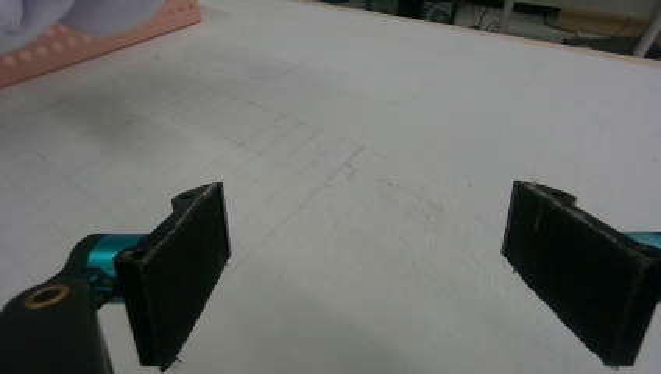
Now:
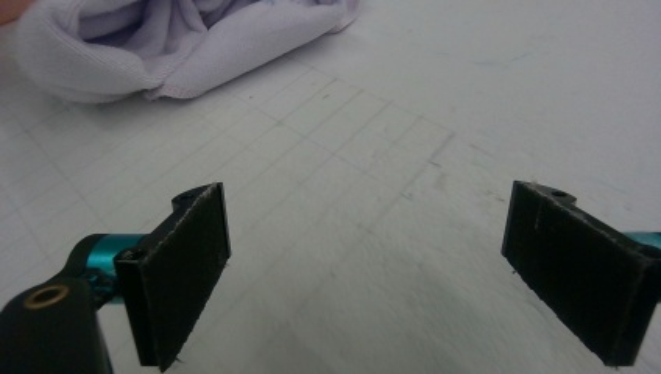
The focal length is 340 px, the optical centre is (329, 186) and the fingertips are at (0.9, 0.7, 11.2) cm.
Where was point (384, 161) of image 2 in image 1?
[313, 165]
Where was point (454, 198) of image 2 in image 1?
[360, 185]
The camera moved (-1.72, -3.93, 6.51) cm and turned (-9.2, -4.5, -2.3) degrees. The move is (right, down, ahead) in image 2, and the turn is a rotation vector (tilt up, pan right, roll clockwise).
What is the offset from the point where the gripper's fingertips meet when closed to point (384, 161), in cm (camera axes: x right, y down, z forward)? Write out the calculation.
Same point in image 1: (313, 165)
Lens distortion: small
Without the rotation = (313, 165) rotated by (9.2, 4.5, 2.3) degrees = (342, 109)
Disparity in y = 109 - 161 = -52 px
Pixels from centre = 109 - 186 = -77 px
Depth = (focal length * move down - pixels from centre * move ahead) / disparity = (340 * (-3.93) - (-77) * 6.51) / (-52) = (-1336.2 - (-501.27)) / (-52) = -834.93 / (-52) = 16.1 cm
Right of the camera = (x - centre x) * depth / focal length = (384 - 329) * 16.1 / 340 = 2.6 cm
Down from the camera = (y - centre y) * depth / focal length = (161 - 186) * 16.1 / 340 = -1.2 cm
From the fingertips = (right, down, depth) - fingertips = (2.6, -1.2, 16.1) - (0.9, 0.7, 11.2) = (1.7, -1.9, 4.9) cm
Between the fingers? no
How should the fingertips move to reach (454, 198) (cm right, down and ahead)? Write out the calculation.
Same point in image 1: (360, 185)
Lens distortion: small
Without the rotation = (360, 185) rotated by (9.2, 4.5, 2.3) degrees = (389, 131)
Disparity in y = 131 - 198 = -67 px
Pixels from centre = 131 - 186 = -55 px
Depth = (focal length * move down - pixels from centre * move ahead) / disparity = (340 * (-3.93) - (-55) * 6.51) / (-67) = (-1336.2 - (-358.05)) / (-67) = -978.15 / (-67) = 14.6 cm
Right of the camera = (x - centre x) * depth / focal length = (454 - 329) * 14.6 / 340 = 5.4 cm
Down from the camera = (y - centre y) * depth / focal length = (198 - 186) * 14.6 / 340 = 0.5 cm
From the fingertips = (right, down, depth) - fingertips = (5.4, 0.5, 14.6) - (0.9, 0.7, 11.2) = (4.5, -0.2, 3.4) cm
Between the fingers? no
